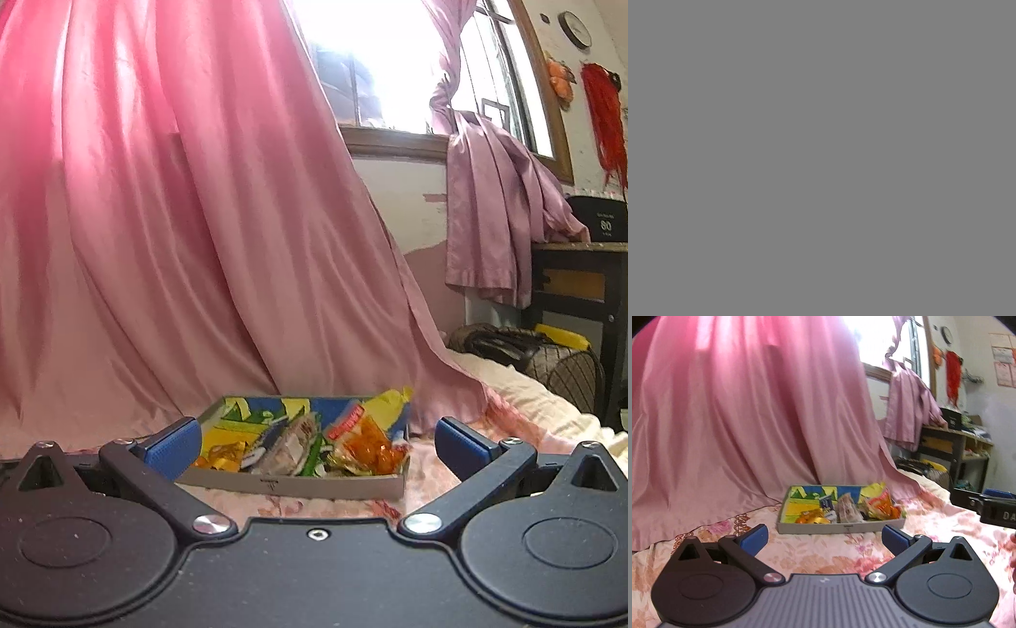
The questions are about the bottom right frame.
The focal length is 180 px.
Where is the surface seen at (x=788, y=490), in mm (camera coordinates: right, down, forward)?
(-131, 28, 622)

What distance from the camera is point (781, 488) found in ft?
2.13

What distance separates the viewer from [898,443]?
0.97m

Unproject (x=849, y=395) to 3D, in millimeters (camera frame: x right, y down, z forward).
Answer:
(95, -345, 637)

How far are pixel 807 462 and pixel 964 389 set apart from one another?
6.200 ft

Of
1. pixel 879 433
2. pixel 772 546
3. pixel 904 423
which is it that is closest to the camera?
pixel 772 546

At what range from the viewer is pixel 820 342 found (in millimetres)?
517

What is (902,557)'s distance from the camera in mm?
71

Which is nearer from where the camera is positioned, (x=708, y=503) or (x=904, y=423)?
(x=708, y=503)

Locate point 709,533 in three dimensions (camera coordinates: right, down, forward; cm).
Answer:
(-30.3, 13.3, 37.9)

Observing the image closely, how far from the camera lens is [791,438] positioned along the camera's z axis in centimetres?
62.6

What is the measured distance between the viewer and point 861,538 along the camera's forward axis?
1.435 feet

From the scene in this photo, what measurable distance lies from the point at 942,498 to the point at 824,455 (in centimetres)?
46.1

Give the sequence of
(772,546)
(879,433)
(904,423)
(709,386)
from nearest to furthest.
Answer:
(772,546) < (709,386) < (879,433) < (904,423)

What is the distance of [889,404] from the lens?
87.3 centimetres

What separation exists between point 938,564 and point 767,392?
2.073ft

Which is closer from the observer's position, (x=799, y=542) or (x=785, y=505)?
(x=799, y=542)

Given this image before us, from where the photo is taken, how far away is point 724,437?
506 millimetres

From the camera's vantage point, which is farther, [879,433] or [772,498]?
[879,433]

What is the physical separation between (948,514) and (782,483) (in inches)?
23.96

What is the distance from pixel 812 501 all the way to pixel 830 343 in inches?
24.64

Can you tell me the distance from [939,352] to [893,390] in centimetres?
77.9

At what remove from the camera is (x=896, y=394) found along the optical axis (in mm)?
847
